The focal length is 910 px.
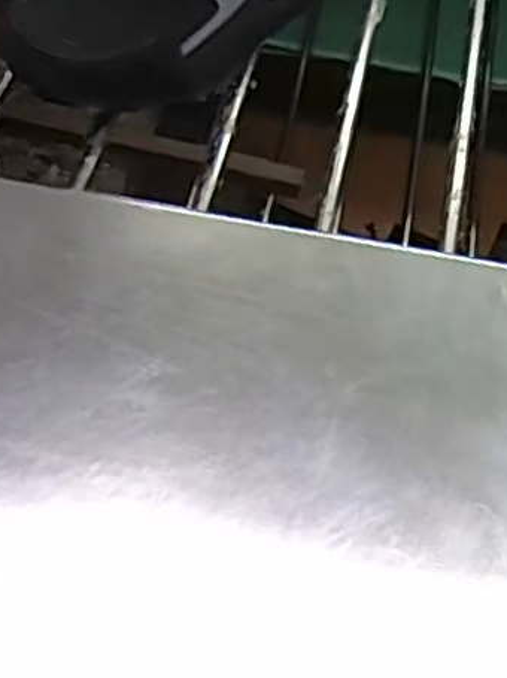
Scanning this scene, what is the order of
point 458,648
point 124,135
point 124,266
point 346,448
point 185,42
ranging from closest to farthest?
point 458,648 < point 346,448 < point 124,266 < point 185,42 < point 124,135

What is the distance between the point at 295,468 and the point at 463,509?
0.075m

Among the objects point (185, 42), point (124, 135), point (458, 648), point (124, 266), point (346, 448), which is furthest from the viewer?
point (124, 135)

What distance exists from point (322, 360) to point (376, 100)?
2.000 ft

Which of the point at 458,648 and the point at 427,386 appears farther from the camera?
the point at 427,386

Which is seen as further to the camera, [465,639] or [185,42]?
[185,42]

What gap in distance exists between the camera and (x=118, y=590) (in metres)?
0.380

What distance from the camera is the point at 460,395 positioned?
0.423m

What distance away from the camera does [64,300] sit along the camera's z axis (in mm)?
445

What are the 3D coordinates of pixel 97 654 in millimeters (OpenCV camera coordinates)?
(-61, 123, 370)

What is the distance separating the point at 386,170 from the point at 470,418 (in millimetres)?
589

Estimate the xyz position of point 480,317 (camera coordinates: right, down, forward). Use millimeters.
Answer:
(112, -11, 443)

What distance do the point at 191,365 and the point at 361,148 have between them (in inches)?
23.33

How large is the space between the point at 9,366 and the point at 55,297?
41 mm

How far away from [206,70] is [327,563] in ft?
0.984

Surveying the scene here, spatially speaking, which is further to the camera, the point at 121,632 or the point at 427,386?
the point at 427,386

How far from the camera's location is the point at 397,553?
386 millimetres

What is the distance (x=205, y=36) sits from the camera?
1.696 feet

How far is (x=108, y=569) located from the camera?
1.256 feet

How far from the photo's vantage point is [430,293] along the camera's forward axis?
1.473 feet

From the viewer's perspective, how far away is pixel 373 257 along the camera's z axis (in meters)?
0.456

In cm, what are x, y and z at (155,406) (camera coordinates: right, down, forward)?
(-4.4, 3.0, 41.9)

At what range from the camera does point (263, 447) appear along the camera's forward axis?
1.343 feet
